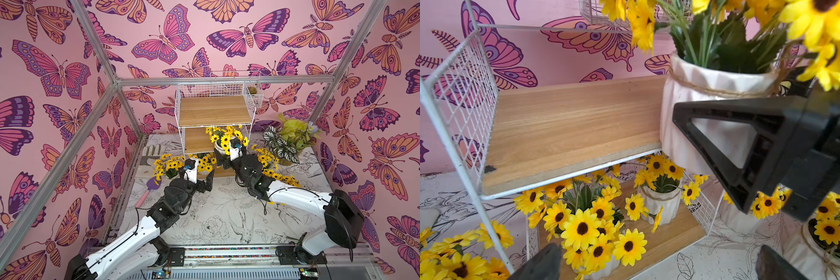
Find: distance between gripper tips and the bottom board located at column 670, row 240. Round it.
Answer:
0.31 meters
